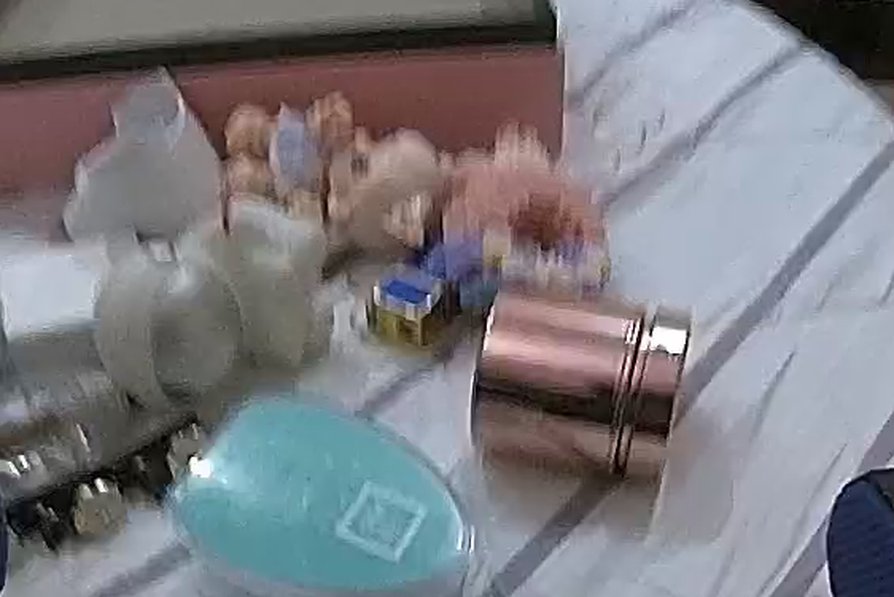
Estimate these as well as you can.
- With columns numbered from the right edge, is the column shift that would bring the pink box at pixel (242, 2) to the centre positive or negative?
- negative
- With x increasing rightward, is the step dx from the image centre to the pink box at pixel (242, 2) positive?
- no
